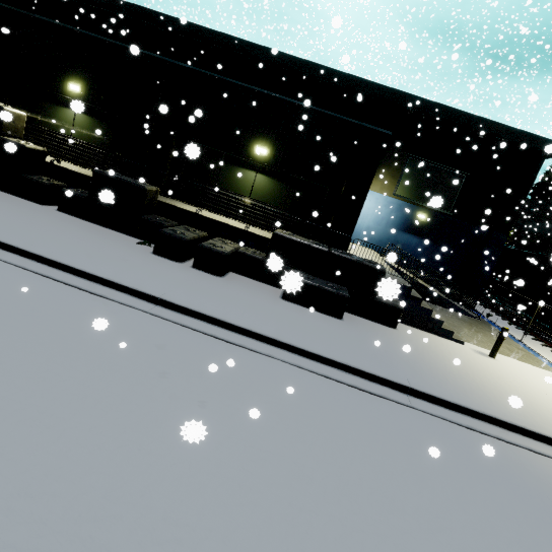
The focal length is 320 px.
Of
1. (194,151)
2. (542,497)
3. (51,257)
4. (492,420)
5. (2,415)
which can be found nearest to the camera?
(194,151)

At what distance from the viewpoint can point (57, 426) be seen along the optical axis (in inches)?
159

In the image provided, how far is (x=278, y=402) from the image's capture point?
5.74 meters

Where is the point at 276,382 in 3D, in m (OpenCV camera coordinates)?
(0.03, 2.01, 6.30)

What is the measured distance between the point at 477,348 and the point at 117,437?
40.0 feet

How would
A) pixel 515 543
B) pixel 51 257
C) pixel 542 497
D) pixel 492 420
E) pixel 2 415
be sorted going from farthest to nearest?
1. pixel 51 257
2. pixel 492 420
3. pixel 542 497
4. pixel 515 543
5. pixel 2 415

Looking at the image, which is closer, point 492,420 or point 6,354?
point 6,354

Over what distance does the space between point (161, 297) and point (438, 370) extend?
24.1 ft

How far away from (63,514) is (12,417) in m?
1.44

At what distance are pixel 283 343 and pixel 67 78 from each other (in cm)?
1413

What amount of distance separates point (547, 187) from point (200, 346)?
46.7 m

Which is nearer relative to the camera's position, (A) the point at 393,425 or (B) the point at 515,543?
(B) the point at 515,543

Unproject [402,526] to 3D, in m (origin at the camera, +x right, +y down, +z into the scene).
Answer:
(1.59, 3.12, 4.15)

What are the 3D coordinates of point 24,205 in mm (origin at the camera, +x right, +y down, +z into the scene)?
(-8285, -2356, 11014)

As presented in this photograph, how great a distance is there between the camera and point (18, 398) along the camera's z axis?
13.9ft

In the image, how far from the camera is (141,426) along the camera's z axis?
14.4 ft

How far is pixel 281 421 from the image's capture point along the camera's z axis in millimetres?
5298

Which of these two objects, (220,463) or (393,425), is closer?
(220,463)

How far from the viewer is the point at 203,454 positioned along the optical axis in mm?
4269

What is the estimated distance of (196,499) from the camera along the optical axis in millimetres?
3690

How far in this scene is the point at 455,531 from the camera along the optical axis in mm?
4319

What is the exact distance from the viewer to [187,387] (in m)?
5.39

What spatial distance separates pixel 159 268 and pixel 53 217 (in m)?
4.45
